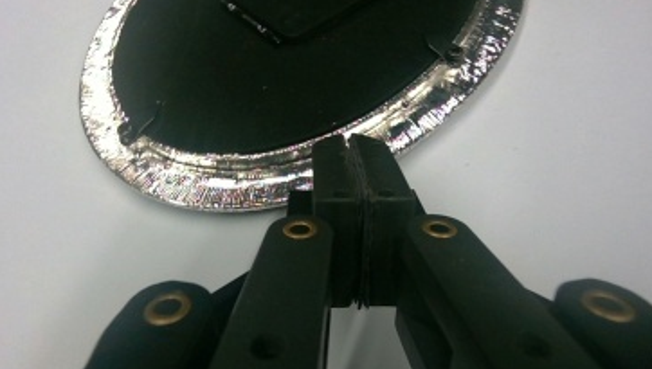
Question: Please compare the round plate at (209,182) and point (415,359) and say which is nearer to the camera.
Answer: Point (415,359).

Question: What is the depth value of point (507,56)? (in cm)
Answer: About 13.4 cm.

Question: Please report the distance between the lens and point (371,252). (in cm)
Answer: About 7.8 cm.

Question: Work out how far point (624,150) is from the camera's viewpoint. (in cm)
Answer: About 11.8 cm.

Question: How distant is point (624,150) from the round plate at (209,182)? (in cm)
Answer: About 12.3 cm.

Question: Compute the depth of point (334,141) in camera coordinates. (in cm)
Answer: About 10.3 cm.

